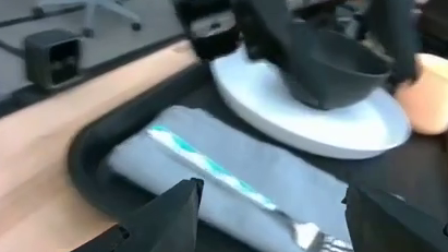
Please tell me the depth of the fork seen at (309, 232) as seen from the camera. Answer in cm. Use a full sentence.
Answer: Looking through the camera, the fork seen at (309, 232) is about 26.5cm away.
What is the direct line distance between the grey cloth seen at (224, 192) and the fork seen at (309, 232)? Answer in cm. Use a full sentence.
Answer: The segment joining the grey cloth seen at (224, 192) and the fork seen at (309, 232) has a length of 7.2cm.
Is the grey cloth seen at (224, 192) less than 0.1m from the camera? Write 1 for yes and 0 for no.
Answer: 0
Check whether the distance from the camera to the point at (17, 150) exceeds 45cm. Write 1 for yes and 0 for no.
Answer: 0
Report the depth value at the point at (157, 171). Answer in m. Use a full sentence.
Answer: The point at (157, 171) lies at roughly 0.267m from the camera.
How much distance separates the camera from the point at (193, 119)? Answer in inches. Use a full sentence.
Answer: Seen from the camera, the point at (193, 119) lies at a depth of 13.2in.
